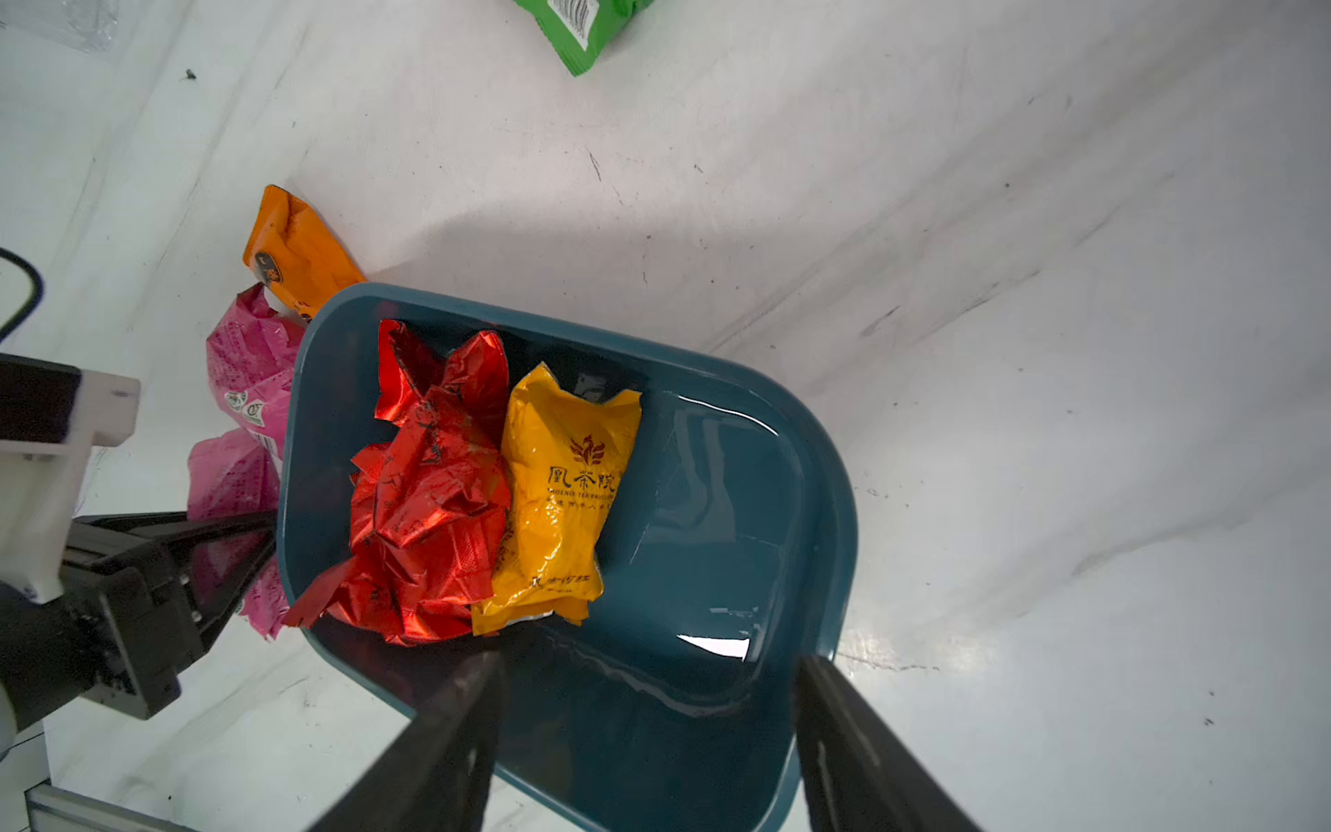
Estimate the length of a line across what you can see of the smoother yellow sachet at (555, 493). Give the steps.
Actual span ≈ 9.0 cm
Edges: (529, 617), (577, 397)
Span in the image = √((577 − 529)² + (617 − 397)²) = 225 px
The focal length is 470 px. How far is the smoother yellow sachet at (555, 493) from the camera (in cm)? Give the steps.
Distance = focal length × actual span ÷ span in the image = 470 × 9.0 ÷ 225 = 18.8 cm
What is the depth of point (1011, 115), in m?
0.16
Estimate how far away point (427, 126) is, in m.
0.26
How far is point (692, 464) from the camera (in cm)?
20.9
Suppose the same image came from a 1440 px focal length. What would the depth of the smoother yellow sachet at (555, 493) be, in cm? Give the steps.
Distance = focal length × actual span ÷ span in the image = 1440 × 9.0 ÷ 225 = 57.6 cm
